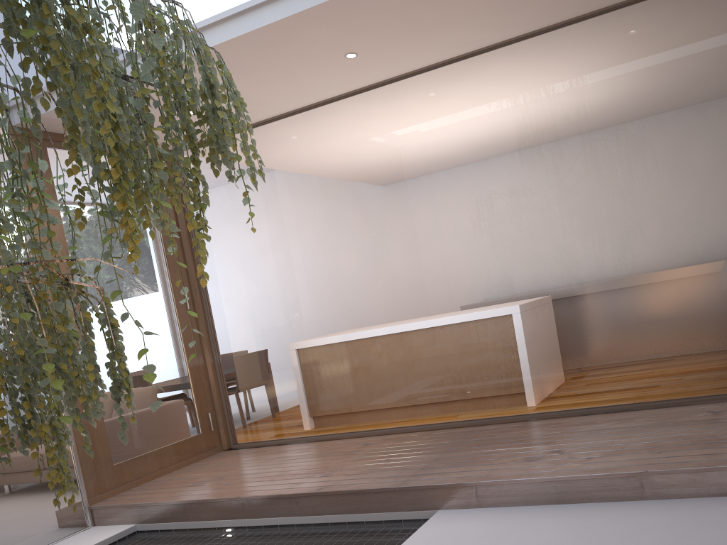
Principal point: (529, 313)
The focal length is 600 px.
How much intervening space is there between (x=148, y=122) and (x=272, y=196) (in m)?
3.37

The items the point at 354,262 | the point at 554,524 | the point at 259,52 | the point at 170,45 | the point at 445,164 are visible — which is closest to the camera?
the point at 170,45

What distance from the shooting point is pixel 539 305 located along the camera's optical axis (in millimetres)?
3938

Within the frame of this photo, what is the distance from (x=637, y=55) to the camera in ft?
11.7

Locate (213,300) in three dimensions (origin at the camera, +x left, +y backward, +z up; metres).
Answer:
(2.57, -4.81, 0.10)

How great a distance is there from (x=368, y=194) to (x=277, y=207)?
0.81 meters

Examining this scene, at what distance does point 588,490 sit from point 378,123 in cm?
291

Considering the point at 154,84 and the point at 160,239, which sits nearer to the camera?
the point at 154,84

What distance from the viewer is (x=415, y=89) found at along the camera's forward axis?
13.3ft

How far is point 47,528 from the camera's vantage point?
3627mm

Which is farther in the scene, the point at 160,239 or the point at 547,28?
the point at 160,239

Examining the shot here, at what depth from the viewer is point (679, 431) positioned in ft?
10.3

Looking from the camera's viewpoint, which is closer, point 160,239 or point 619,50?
point 619,50

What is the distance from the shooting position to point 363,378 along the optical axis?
444cm

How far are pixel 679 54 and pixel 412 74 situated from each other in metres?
1.77

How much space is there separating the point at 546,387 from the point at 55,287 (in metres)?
2.84

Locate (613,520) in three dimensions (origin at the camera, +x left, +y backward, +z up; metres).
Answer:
(-0.36, -2.53, -0.88)

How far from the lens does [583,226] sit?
378 cm

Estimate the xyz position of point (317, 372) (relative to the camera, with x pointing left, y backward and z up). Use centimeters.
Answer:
(163, -456, -46)

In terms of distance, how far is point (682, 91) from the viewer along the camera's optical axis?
3511 millimetres

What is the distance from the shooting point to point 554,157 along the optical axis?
3.80 metres

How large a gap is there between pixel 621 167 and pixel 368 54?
5.59 ft

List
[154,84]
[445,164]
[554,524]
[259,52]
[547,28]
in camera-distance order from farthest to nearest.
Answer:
[445,164] > [547,28] > [259,52] > [554,524] > [154,84]
